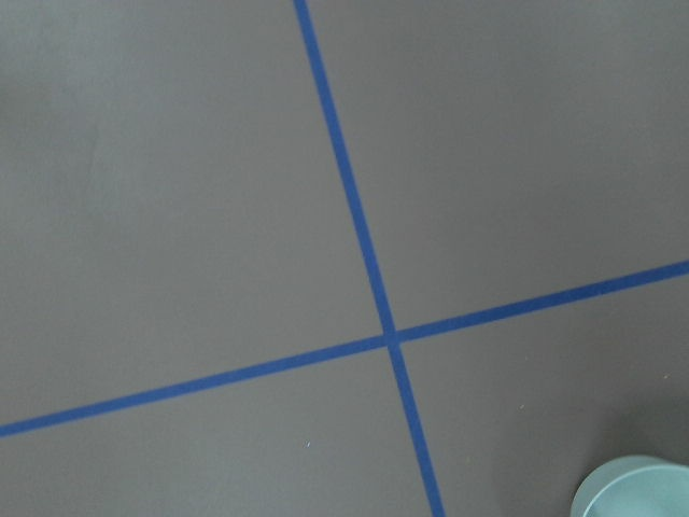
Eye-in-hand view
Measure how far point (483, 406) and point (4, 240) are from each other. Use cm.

41.9

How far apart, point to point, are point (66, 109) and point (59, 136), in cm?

2.3

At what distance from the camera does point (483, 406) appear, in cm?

38.6

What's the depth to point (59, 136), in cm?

41.6

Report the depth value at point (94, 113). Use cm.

41.2

